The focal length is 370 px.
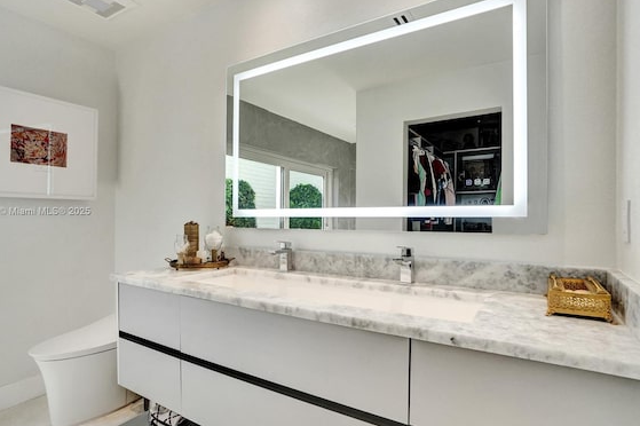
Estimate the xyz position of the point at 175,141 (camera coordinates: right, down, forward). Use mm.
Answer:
(-914, -453, 2346)

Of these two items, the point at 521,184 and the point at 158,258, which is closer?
the point at 521,184

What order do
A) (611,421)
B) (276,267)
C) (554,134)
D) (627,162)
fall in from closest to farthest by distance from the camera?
1. (611,421)
2. (627,162)
3. (554,134)
4. (276,267)

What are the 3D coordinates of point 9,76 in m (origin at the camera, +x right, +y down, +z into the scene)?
(-1.89, -0.83, 2.23)

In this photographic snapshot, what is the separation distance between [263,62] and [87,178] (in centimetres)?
149

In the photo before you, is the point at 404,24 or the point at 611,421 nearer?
the point at 611,421

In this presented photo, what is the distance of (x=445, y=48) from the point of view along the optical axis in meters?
1.45

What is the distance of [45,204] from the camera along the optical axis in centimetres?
239

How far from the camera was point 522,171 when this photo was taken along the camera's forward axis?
4.26 ft

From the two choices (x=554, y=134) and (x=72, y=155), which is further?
(x=72, y=155)

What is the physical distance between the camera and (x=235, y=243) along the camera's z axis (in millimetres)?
2082

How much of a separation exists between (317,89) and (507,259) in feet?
3.59

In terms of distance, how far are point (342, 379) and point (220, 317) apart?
0.50 metres

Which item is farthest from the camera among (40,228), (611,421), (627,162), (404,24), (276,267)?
(40,228)

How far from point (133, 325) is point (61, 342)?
74 cm

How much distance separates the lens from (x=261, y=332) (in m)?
1.19

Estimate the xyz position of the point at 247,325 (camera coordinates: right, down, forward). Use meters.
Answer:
(-0.24, 0.37, 1.22)

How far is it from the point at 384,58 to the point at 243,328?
3.96ft

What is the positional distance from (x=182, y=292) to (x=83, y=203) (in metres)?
1.69

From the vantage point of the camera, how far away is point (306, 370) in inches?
42.7

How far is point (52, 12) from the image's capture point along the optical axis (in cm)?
225

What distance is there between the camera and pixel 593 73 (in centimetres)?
121

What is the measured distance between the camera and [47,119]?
230 centimetres
